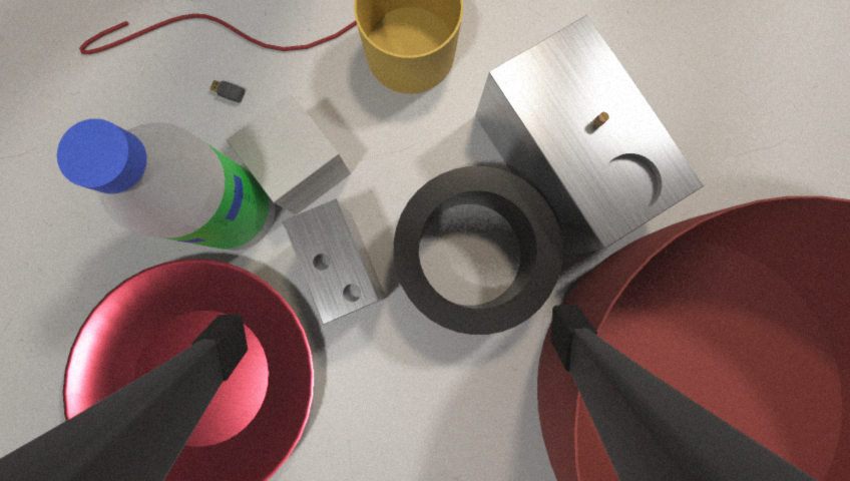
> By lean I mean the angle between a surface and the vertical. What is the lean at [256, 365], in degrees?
90
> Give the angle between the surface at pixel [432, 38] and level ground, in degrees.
0
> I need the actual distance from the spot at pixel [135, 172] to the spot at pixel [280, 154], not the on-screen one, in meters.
0.099
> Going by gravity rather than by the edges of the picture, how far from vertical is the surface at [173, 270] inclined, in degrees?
63
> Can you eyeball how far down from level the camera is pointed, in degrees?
84
